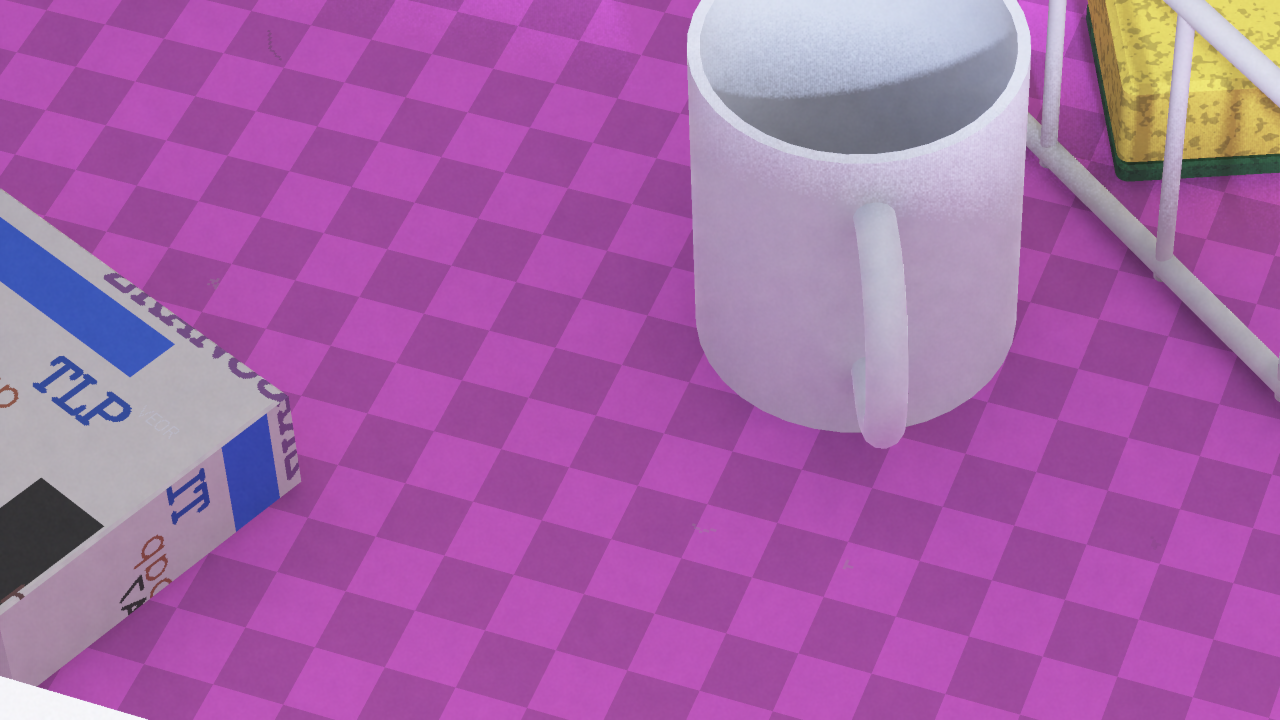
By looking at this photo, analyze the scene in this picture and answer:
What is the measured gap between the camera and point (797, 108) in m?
0.96

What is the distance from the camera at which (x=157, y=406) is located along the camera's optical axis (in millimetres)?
909

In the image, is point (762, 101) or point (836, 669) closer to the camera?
point (836, 669)

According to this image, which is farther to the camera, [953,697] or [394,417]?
[394,417]

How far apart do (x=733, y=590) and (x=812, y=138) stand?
129mm

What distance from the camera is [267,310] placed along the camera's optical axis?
3.194 feet

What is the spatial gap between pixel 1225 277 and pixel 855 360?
0.362ft

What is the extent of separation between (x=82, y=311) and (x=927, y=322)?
204 millimetres

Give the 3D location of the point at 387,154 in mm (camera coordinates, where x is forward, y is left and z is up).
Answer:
(1010, 66, 54)

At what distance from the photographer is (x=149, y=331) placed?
3.035 ft

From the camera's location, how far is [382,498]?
0.93 m

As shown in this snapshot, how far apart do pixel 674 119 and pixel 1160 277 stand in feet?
0.45

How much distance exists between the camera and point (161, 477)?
2.931ft

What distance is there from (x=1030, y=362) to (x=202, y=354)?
0.20 metres

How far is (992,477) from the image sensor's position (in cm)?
92.8

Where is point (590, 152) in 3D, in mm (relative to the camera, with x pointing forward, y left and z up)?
(1008, 13, 54)

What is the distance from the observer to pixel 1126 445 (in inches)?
36.74

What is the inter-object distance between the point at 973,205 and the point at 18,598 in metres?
0.24

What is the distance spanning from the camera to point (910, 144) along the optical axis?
3.182 feet

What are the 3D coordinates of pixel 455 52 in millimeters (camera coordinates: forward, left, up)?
(1036, 50, 83)

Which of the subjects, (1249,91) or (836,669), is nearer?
(836,669)
